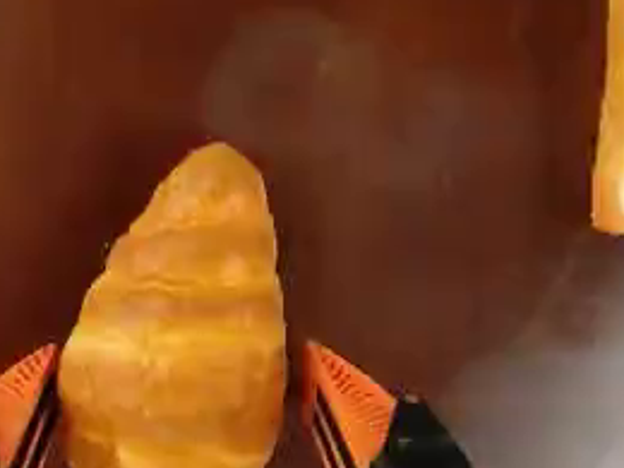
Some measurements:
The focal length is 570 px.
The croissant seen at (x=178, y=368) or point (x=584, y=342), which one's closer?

the croissant seen at (x=178, y=368)

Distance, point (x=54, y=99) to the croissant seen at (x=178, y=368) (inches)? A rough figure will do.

4 inches

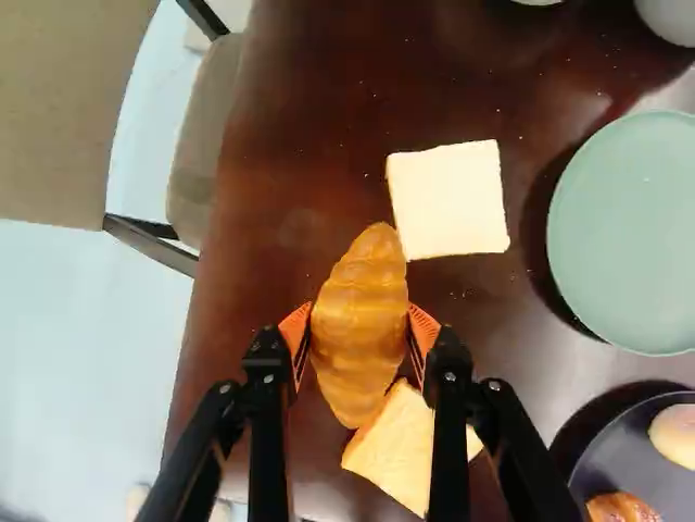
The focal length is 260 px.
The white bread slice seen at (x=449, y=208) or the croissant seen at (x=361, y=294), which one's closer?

the croissant

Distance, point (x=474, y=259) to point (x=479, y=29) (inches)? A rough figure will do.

10 inches

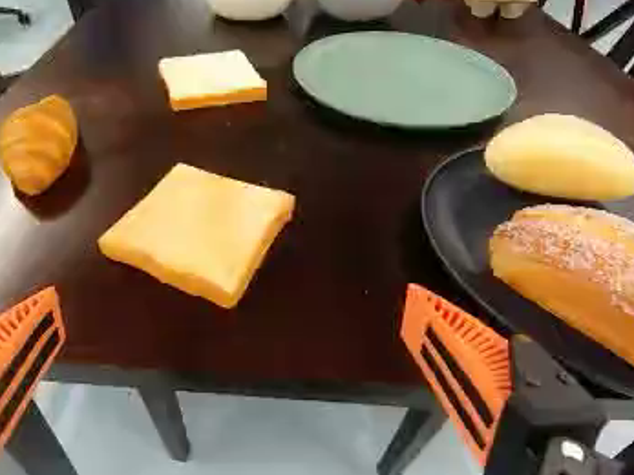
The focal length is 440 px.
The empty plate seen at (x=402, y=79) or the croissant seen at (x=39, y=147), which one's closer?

the croissant

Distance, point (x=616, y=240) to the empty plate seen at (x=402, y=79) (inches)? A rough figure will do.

13 inches

